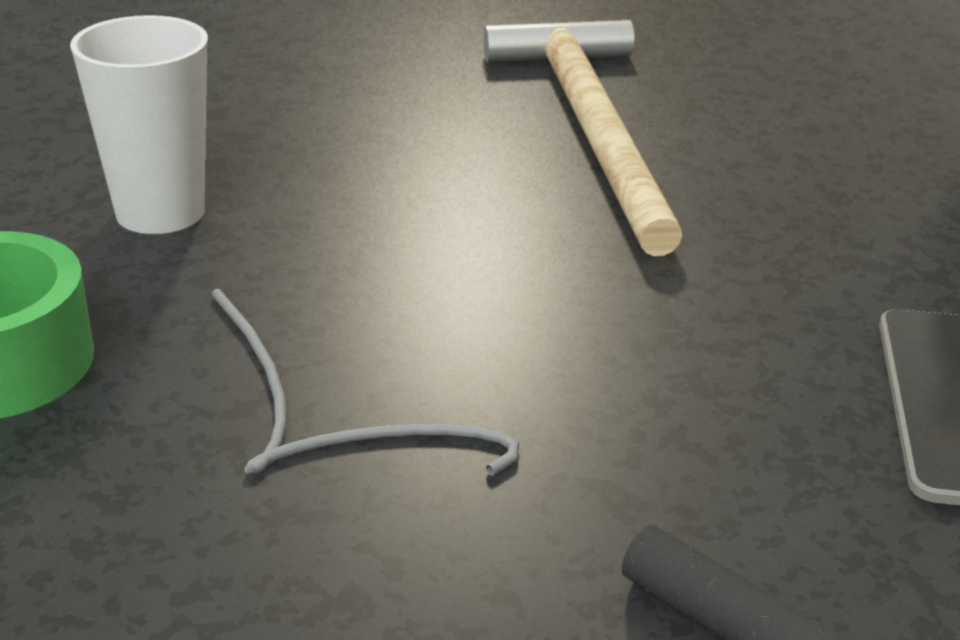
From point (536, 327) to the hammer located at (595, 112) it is 226 millimeters.
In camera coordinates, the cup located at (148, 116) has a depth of 756 millimeters.
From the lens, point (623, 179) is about 829 millimeters away.
